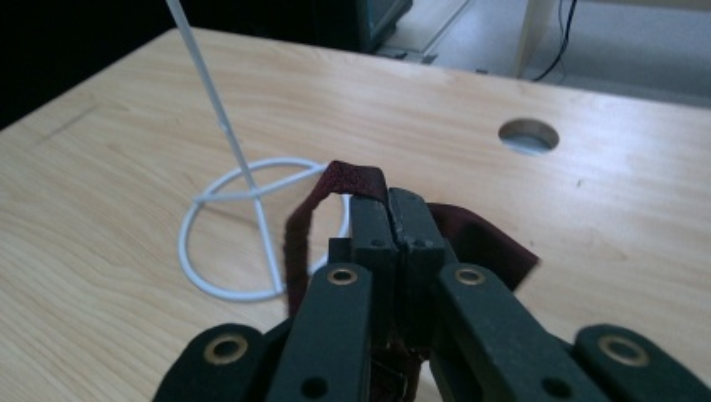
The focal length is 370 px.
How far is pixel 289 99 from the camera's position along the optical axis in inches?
15.65

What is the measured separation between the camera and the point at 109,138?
0.393 m

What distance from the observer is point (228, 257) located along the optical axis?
270mm

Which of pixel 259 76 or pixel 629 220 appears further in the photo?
pixel 259 76

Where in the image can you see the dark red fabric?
[356, 178]

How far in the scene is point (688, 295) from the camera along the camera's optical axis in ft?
0.695

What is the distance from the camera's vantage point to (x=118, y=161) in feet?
1.189

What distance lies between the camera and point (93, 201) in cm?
32.8

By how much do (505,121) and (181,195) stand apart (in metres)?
0.297

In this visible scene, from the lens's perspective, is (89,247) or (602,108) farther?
(602,108)

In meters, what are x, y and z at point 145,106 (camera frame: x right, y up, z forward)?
(-0.247, 0.111, 0.427)

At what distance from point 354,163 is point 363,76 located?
5.52 inches

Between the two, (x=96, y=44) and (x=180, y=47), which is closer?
(x=180, y=47)

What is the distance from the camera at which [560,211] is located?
10.27 inches

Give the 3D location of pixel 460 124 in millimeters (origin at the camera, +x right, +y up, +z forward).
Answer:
(97, 70, 336)

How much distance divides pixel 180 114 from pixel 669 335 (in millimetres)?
454

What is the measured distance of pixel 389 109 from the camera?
1.192ft

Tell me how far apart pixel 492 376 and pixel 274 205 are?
0.262 meters
